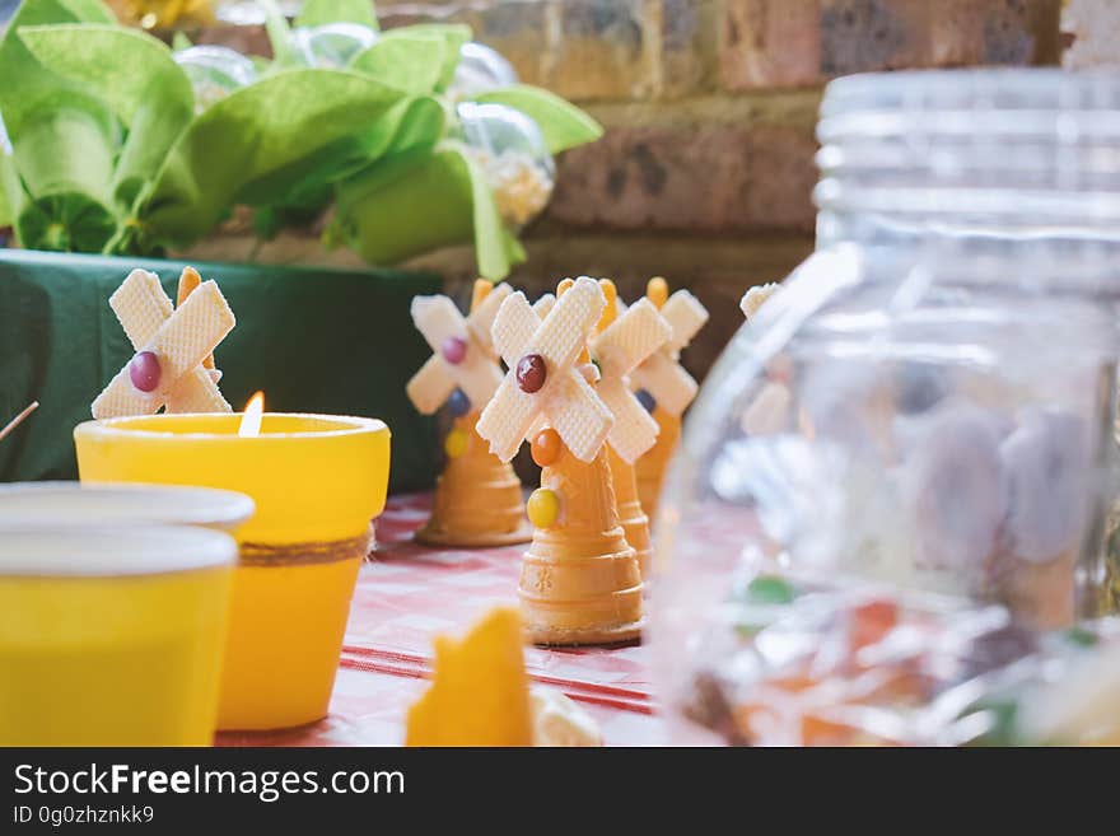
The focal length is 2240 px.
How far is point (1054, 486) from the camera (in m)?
0.57
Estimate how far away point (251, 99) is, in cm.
100.3
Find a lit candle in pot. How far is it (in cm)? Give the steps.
Position in the image: (275, 545)
Edges: (222, 415), (326, 710)
Apparent size = √((326 - 222)² + (710 - 415)²) = 313 px
Real size ≈ 8.9 cm
Distance from the camera = focal length · real size / apparent size = 2240 · 8.9 / 313 = 63.7 cm
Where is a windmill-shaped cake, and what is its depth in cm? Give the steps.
Position in the image: (572, 472)
Edges: (523, 294), (589, 643)
Apparent size = √((589 - 523)² + (643 - 294)²) = 355 px
Real size ≈ 12.4 cm
Distance from the camera = focal length · real size / apparent size = 2240 · 12.4 / 355 = 78.2 cm
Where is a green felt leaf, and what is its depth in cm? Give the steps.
Position in the image: (266, 145)
Edges: (147, 214), (381, 84)
Apparent size = √((381 - 147)² + (214 - 84)²) = 268 px
Real size ≈ 12.3 cm
Distance from the camera = focal length · real size / apparent size = 2240 · 12.3 / 268 = 102.8 cm
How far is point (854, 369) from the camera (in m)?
0.57
